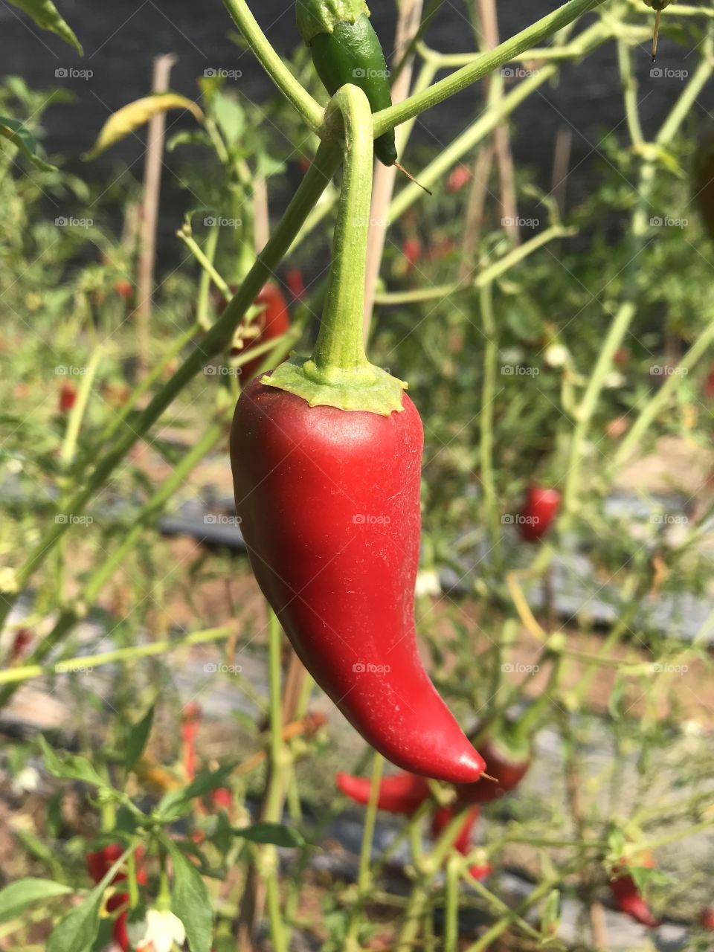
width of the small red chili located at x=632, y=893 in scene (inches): 0.9
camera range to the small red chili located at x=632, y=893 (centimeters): 58.0
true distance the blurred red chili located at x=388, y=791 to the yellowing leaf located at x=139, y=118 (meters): 0.308
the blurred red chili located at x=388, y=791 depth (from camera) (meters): 0.568
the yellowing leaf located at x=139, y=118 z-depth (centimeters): 47.3
